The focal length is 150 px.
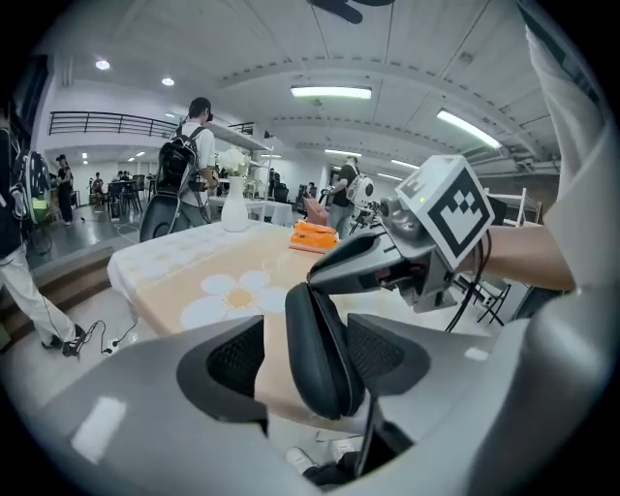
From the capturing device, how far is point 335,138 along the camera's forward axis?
3.75m

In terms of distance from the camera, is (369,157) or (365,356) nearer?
(365,356)

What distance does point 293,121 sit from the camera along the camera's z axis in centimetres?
313.3

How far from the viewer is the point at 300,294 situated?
0.16 m

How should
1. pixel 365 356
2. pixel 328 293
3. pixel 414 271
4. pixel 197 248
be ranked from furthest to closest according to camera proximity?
pixel 197 248 → pixel 328 293 → pixel 414 271 → pixel 365 356

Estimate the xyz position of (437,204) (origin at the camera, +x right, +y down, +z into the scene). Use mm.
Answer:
(92, -28, 80)

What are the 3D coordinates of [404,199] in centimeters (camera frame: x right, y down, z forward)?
(9.1, -4.2, 11.6)

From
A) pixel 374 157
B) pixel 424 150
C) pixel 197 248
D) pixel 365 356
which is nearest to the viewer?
pixel 365 356

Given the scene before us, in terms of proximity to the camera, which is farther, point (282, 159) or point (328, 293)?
point (282, 159)

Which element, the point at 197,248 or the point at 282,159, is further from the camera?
the point at 282,159

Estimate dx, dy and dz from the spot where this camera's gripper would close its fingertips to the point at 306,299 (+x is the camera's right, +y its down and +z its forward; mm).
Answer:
(-7, 6, 42)

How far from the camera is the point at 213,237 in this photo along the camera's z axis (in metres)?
0.44

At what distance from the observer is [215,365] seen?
44mm

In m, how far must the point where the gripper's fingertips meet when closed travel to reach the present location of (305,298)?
0.04

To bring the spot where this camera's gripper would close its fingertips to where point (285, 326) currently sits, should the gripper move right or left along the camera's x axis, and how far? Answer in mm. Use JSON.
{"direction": "left", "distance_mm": 37}

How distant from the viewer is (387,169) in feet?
14.08

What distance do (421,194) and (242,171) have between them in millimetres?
550

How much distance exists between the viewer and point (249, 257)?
0.37 metres

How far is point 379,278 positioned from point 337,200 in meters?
2.05

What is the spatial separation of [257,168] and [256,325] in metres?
4.03

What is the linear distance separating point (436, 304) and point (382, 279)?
8.7 cm

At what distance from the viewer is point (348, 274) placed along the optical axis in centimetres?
13.8

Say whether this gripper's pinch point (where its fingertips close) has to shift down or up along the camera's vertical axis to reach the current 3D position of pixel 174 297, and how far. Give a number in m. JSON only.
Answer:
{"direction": "down", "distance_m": 0.036}

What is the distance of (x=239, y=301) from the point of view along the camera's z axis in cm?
22.1

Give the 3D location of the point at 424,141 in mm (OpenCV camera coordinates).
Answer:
(2840, -2455, 2462)

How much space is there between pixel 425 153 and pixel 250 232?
16.213 ft

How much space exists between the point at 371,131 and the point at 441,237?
4050mm
